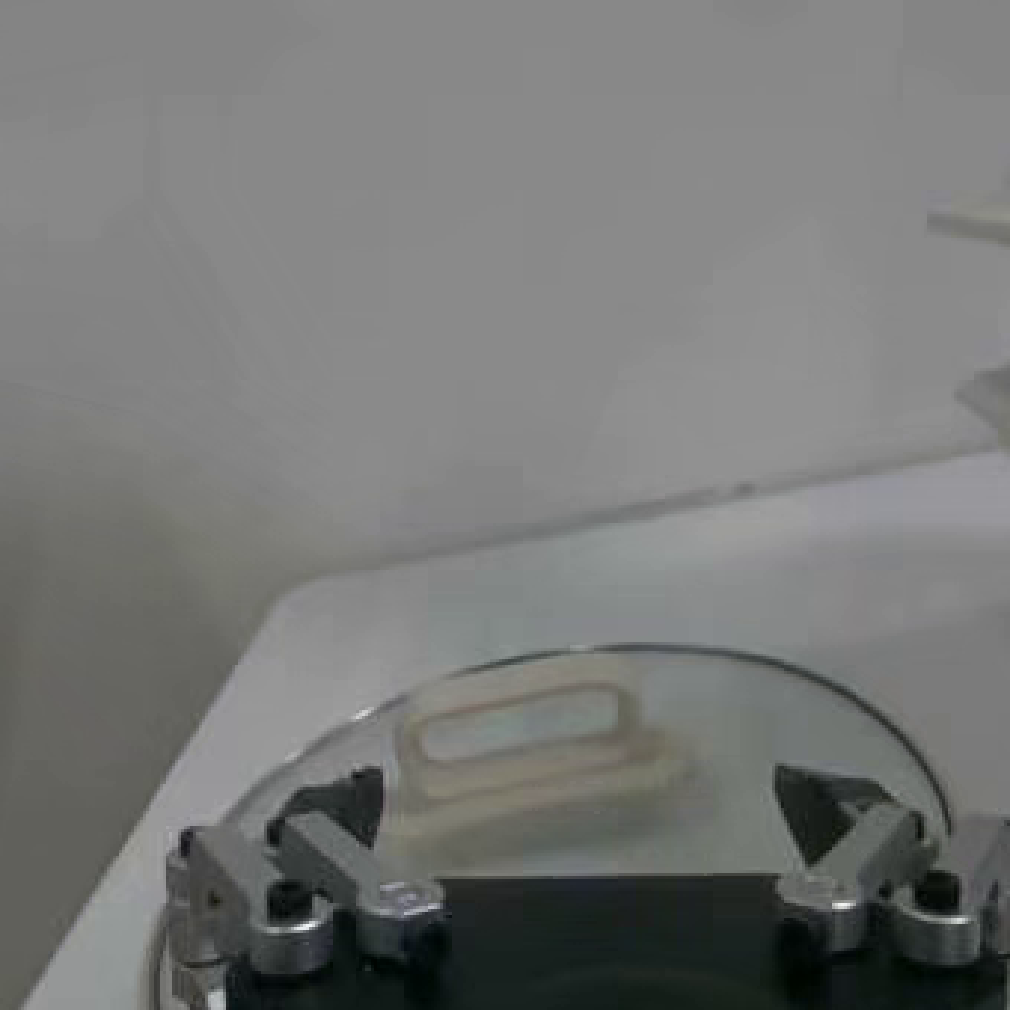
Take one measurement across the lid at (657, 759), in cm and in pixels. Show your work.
Real size ≈ 26.7 cm
Endpoints: (285, 765), (918, 755)
Apparent size = √((918 − 285)² + (765 − 755)²) = 633 px
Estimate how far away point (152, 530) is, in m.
0.667
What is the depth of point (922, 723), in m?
0.379
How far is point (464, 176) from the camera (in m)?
0.590
